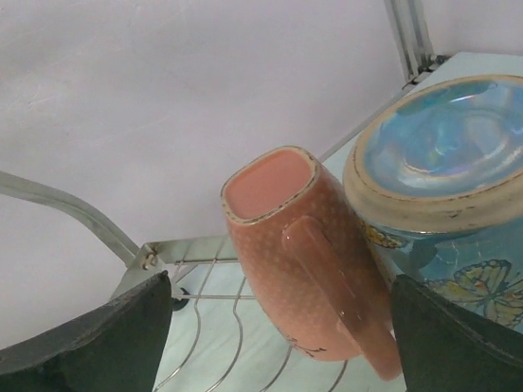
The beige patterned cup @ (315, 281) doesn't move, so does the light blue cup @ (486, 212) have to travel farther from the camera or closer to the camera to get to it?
farther

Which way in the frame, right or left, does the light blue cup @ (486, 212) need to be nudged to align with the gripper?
left

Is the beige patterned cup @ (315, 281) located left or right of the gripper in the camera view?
right

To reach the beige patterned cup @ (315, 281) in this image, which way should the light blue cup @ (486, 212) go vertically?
down

